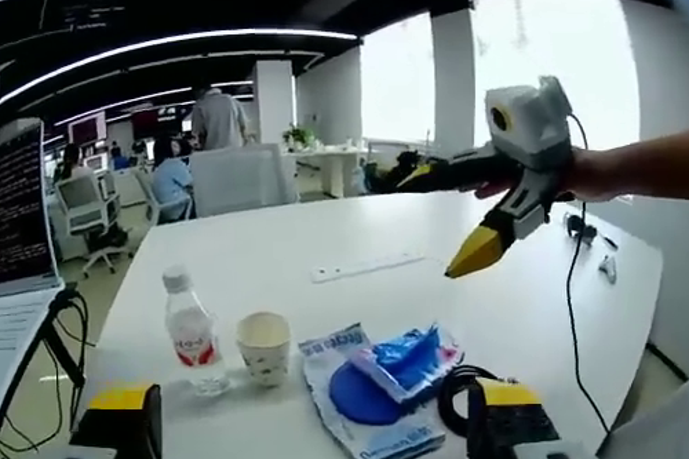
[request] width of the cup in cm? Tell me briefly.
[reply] Probably around 5.7 centimetres.
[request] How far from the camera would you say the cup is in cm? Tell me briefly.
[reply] Maybe 37.0 centimetres.
